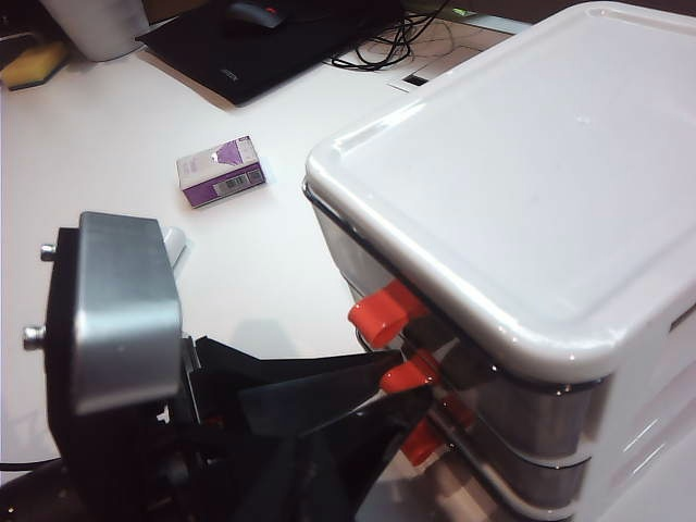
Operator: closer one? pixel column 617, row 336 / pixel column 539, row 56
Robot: pixel column 617, row 336
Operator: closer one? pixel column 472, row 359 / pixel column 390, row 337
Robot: pixel column 472, row 359
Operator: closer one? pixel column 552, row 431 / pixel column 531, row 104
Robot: pixel column 552, row 431
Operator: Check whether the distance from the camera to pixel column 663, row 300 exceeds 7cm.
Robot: yep
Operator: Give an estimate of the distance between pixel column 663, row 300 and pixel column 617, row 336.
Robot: roughly 1.5cm
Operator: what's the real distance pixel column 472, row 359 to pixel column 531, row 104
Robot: roughly 10.2cm
